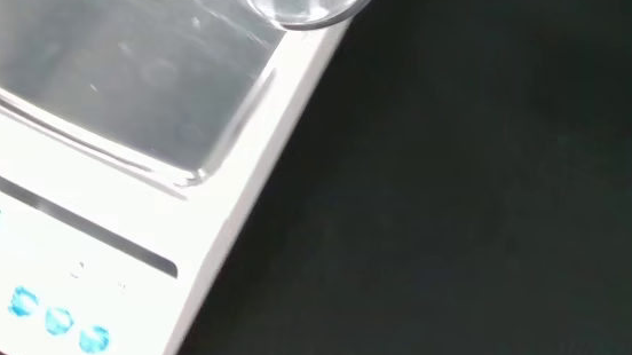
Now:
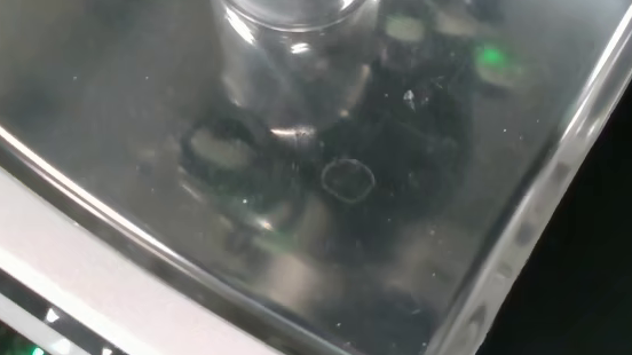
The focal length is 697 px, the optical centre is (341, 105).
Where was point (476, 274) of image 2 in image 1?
[236, 115]
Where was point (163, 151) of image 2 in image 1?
[40, 62]
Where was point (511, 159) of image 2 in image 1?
[258, 52]
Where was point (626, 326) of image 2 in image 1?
[374, 176]
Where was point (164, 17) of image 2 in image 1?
out of view
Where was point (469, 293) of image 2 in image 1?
[231, 125]
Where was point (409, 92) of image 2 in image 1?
[195, 18]
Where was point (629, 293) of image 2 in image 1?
[375, 156]
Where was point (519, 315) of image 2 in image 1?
[303, 175]
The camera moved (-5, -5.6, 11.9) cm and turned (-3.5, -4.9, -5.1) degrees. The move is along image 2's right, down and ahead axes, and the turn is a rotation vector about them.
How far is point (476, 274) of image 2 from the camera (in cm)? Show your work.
Same point in image 1: (236, 115)
Lens distortion: small
Without the rotation = (236, 115) rotated by (3.5, 4.9, 5.1) degrees = (298, 66)
Shift in y = 66 - 274 = -208 px
Pixels from centre = 66 - 105 = -39 px
Depth = (focal length * move down - pixels from centre * move ahead) / shift = (697 * (-5.6) - (-39) * 11.9) / (-208) = (-3903.2 - (-464.1)) / (-208) = -3439.1 / (-208) = 16.5 cm
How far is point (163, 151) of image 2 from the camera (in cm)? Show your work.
Same point in image 1: (40, 62)
Lens distortion: small
Without the rotation = (40, 62) rotated by (3.5, 4.9, 5.1) degrees = (113, -2)
Shift in y = -2 - 151 = -153 px
Pixels from centre = -2 - 105 = -107 px
Depth = (focal length * move down - pixels from centre * move ahead) / shift = (697 * (-5.6) - (-107) * 11.9) / (-153) = (-3903.2 - (-1273.3)) / (-153) = -2629.9 / (-153) = 17.2 cm
